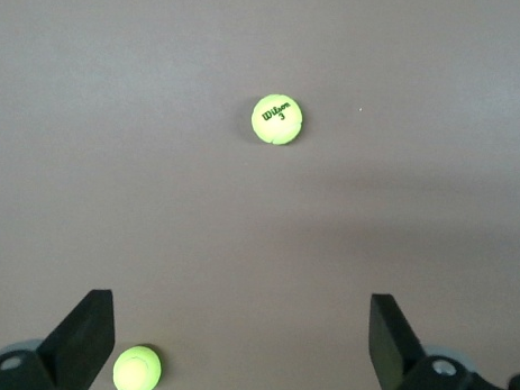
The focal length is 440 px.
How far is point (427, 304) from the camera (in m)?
0.655
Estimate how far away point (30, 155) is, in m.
0.651
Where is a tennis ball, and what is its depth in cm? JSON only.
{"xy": [277, 117], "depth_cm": 57.8}
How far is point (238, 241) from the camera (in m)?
0.653
